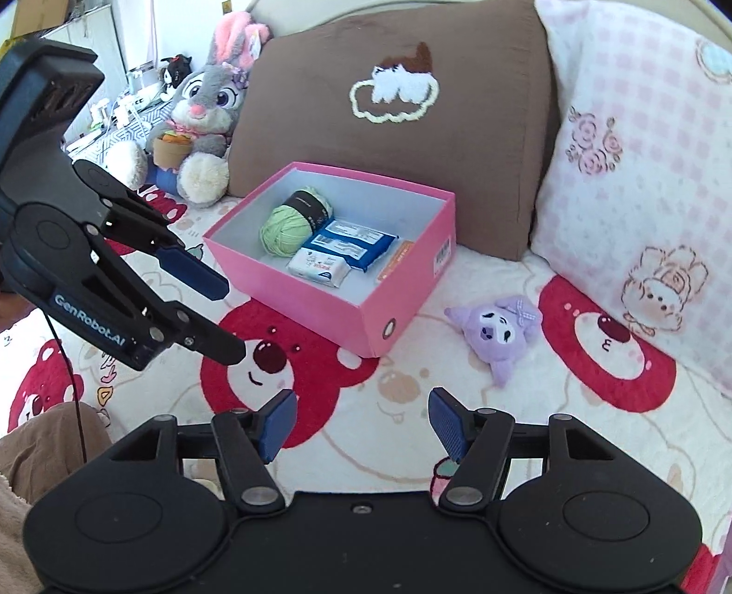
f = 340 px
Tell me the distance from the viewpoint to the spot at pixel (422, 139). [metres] 0.419 metres
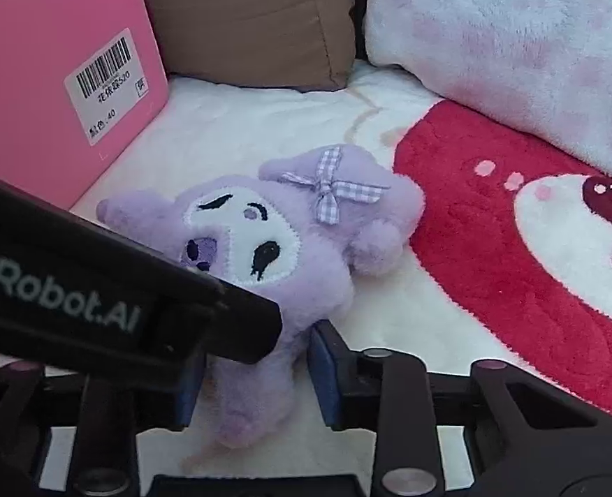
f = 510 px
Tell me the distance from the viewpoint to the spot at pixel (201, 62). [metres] 0.284 metres
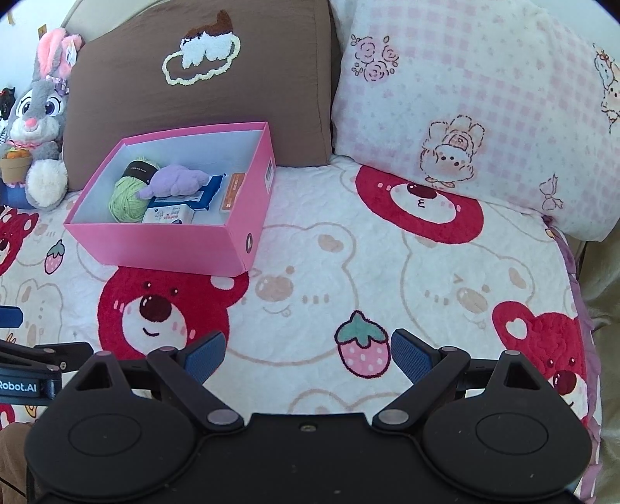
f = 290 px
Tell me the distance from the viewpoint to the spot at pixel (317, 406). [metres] 0.288 metres
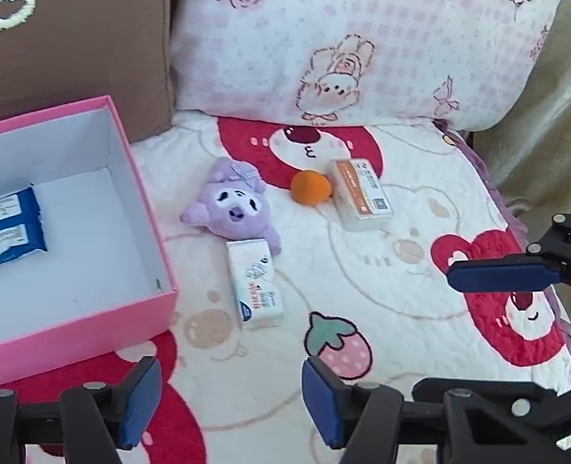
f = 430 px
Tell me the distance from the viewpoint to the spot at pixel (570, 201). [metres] 0.750 metres
